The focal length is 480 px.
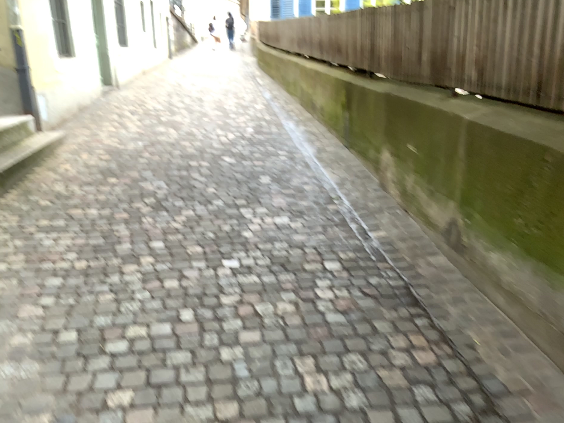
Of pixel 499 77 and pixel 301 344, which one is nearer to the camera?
pixel 301 344

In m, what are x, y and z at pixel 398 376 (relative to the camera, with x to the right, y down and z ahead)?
(0.48, 0.68, 1.98)

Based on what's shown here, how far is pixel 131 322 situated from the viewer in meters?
2.26

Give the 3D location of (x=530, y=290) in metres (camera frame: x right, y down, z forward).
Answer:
(1.09, 0.35, 2.11)

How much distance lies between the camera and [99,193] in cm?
386

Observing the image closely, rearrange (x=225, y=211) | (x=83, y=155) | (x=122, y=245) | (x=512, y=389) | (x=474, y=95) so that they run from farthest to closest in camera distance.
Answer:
1. (x=83, y=155)
2. (x=225, y=211)
3. (x=122, y=245)
4. (x=474, y=95)
5. (x=512, y=389)

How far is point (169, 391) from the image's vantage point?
185cm

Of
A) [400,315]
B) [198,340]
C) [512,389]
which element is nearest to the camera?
[512,389]

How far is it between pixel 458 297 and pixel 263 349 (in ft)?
3.60

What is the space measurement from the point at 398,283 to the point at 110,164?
3.14 m

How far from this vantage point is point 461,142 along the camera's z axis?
263 centimetres

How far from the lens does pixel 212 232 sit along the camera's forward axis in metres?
3.23

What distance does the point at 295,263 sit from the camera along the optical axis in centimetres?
286

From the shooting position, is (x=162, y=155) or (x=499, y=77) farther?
(x=162, y=155)

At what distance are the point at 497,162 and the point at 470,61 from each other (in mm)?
769

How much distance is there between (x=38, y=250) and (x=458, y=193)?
8.28ft

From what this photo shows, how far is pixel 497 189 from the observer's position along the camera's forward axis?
2313mm

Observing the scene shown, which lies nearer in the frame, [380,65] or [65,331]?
[65,331]

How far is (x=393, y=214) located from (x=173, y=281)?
5.76ft

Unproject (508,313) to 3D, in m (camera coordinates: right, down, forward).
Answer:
(1.09, 0.49, 2.31)

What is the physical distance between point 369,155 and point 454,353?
2.64 meters

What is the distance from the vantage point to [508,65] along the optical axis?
2.39m

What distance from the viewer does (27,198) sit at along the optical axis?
3.74 metres
